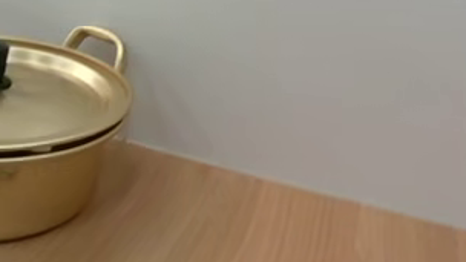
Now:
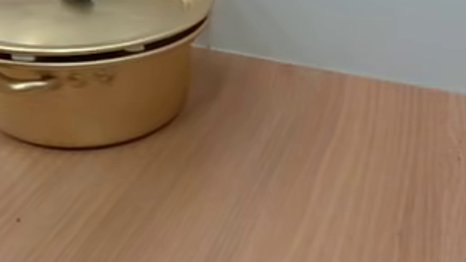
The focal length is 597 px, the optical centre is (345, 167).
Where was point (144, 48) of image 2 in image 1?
[52, 149]
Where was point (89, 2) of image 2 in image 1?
[0, 93]
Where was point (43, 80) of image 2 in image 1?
out of view
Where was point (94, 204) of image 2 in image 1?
out of view
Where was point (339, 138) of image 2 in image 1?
[247, 247]
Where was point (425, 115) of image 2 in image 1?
[335, 227]
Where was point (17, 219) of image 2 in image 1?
out of view
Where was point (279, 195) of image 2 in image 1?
out of view
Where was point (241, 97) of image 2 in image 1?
[151, 196]
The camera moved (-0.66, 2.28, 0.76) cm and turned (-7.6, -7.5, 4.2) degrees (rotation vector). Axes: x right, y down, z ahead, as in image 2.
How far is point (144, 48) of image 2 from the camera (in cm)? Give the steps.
In image 1: (52, 149)
Lens distortion: small
With the camera's turn undone = (52, 149) rotated by (7.6, 7.5, -4.2) degrees = (138, 90)
Shift in y = 90 - 48 = 42 px
Pixels from centre = 90 - 167 = -77 px
Depth = (focal length · move down - pixels from centre · move ahead) / shift = (597 · 2.28 - (-77) · 0.76) / 42 = (1361.16 - (-58.52)) / 42 = 1419.68 / 42 = 33.8 cm
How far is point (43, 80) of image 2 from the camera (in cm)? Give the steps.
In image 1: out of view, so can't triangulate
Estimated depth ≈ 31.7 cm
